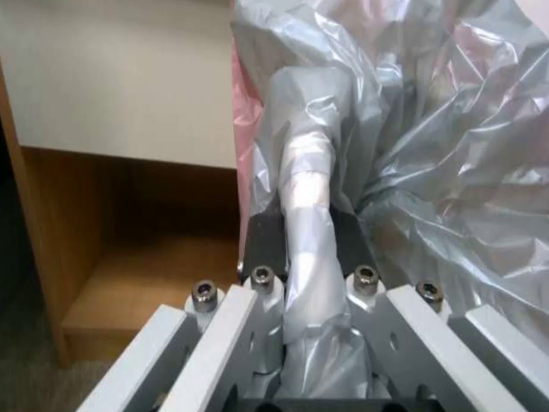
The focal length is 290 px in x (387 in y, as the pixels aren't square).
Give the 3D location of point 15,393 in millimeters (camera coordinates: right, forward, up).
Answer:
(-369, 407, -201)

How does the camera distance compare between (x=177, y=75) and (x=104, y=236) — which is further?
(x=104, y=236)

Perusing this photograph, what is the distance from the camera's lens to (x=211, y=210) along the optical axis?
669mm

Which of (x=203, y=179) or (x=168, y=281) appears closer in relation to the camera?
(x=168, y=281)

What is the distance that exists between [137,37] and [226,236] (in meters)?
0.379

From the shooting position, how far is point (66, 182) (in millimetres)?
403

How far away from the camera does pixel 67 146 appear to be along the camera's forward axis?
0.316 metres

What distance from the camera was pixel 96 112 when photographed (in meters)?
0.303

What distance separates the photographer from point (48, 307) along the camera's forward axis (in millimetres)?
402

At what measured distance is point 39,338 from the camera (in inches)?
18.30

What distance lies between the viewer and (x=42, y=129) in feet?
1.006

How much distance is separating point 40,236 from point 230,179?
1.202 ft

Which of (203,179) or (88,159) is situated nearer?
(88,159)

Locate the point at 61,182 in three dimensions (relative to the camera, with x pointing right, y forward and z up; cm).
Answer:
(-29.3, 39.2, 2.4)

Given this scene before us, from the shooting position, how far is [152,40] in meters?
0.280

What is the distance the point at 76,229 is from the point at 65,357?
0.483 feet

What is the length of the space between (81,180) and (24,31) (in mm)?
204

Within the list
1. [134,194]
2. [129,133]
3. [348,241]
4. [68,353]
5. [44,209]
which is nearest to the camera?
[348,241]

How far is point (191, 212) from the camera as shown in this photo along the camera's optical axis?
650 mm

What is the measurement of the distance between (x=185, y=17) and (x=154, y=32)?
0.107ft

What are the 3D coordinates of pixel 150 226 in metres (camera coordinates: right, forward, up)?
(-0.258, 0.598, -0.031)

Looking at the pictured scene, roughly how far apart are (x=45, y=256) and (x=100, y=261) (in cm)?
14.0

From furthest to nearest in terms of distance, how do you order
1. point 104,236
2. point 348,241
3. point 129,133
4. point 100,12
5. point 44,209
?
point 104,236
point 44,209
point 129,133
point 100,12
point 348,241
